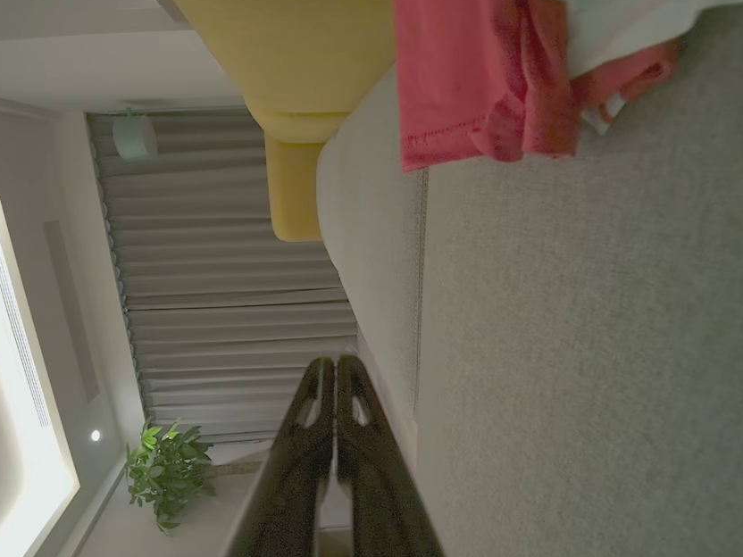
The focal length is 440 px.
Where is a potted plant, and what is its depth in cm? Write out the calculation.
Location: (165, 464)
Opposite edges: (129, 482), (204, 472)
Span in the image = √((204 - 129)² + (482 - 472)²) = 76 px
Real span ≈ 56.0 cm
Depth = focal length · real span / span in the image = 440 · 56.0 / 76 = 324.2 cm
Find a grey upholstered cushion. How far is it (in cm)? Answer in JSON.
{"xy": [662, 393], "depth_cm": 13.3}
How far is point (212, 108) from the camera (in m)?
3.329
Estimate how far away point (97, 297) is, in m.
3.691
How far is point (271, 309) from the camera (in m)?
3.863
